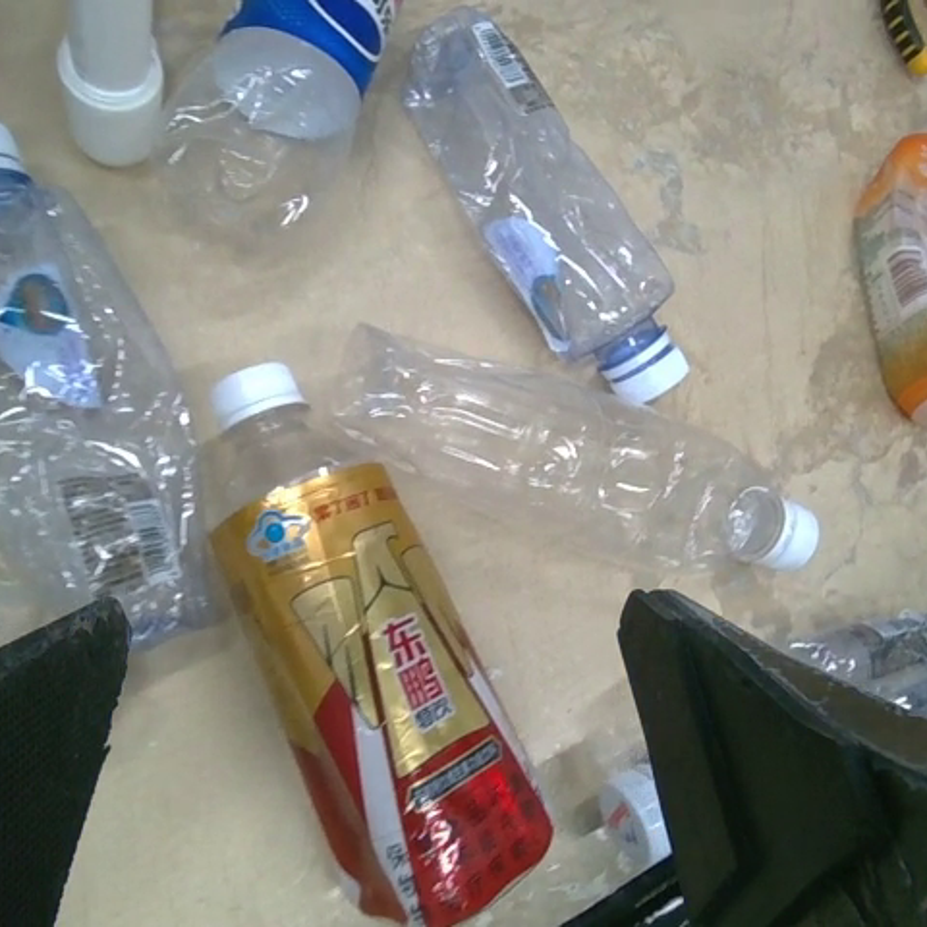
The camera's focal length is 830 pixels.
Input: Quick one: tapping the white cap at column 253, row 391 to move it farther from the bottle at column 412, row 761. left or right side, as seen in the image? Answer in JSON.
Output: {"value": "right"}
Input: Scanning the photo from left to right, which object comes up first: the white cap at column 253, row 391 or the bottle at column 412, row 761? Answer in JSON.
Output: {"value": "the white cap"}
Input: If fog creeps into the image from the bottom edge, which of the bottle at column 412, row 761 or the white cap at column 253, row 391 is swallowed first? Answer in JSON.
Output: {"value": "the bottle"}
